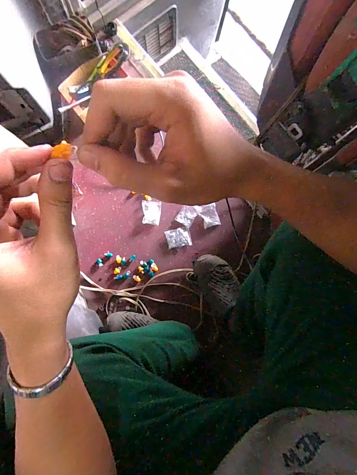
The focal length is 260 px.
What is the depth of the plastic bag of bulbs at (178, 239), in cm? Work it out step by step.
Edge pixels: (166, 240), (190, 235)
Physical size ≈ 7.4 cm
Apparent size = √((190 - 166)² + (240 - 235)²) = 25 px
Depth = focal length × physical size / apparent size = 260 × 7.4 / 25 = 77.0 cm
